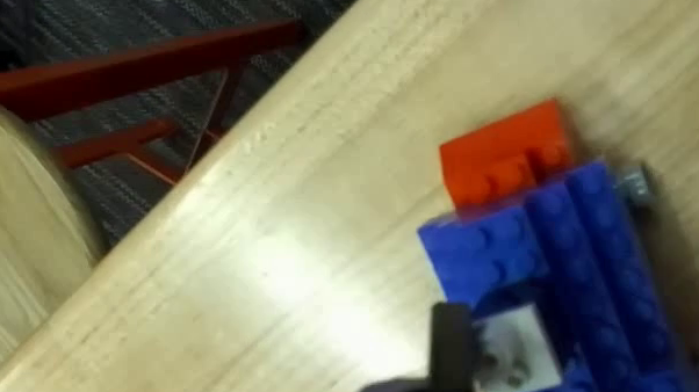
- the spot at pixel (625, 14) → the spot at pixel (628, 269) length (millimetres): 63
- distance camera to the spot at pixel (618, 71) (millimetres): 208
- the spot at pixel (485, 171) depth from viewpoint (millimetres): 202
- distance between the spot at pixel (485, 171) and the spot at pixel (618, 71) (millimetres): 42
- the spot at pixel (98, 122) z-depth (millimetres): 1442
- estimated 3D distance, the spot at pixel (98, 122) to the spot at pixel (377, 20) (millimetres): 1281
